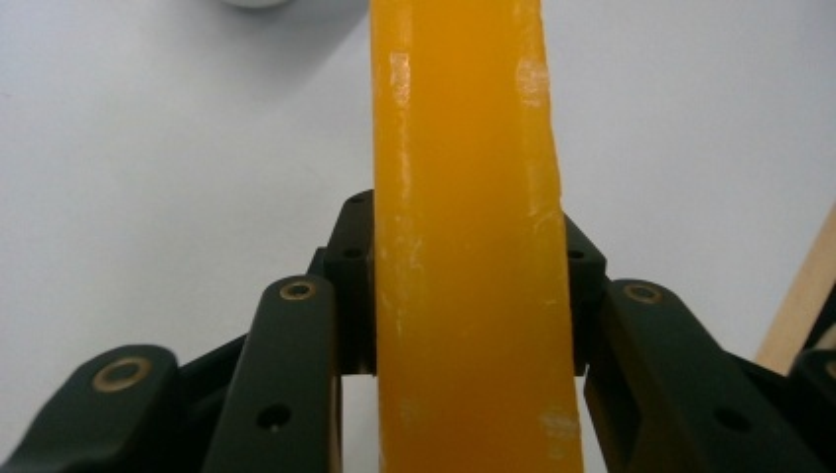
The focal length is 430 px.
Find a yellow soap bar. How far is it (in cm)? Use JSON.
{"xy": [474, 320], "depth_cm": 7.1}
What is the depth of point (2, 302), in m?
0.174
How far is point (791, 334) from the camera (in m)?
0.200
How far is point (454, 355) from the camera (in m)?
0.070
